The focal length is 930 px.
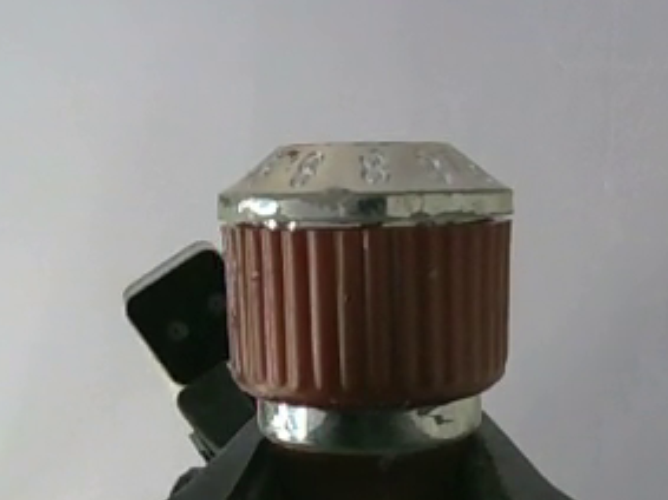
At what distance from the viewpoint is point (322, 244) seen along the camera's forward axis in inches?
4.20

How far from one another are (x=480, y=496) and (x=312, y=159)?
4.6 cm

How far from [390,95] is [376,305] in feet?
2.342

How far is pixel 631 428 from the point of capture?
76.1cm

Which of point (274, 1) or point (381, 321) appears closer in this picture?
point (381, 321)

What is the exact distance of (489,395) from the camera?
0.790 m

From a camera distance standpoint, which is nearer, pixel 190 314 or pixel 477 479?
pixel 477 479

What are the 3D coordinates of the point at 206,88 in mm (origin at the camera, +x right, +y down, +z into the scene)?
(-113, -144, 847)

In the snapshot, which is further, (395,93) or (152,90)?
(152,90)

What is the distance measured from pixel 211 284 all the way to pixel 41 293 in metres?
0.597

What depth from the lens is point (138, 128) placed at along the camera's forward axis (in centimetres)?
86.5

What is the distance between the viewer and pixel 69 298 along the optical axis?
890mm

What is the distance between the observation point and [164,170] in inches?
33.87

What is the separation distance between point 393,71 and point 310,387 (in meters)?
0.717

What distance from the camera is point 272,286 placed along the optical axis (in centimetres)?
11.0

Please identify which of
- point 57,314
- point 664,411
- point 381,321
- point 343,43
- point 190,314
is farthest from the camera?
point 57,314

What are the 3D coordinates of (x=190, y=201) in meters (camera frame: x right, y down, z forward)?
(-0.130, -0.043, 0.855)

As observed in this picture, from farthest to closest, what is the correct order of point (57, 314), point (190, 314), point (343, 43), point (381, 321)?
1. point (57, 314)
2. point (343, 43)
3. point (190, 314)
4. point (381, 321)

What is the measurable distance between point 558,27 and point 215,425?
0.573 metres

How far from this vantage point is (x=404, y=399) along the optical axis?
10.6 cm

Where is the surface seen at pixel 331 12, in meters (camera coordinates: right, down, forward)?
(-0.001, -0.204, 0.816)

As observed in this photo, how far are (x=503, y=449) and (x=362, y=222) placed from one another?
0.039 metres

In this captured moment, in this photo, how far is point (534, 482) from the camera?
107mm
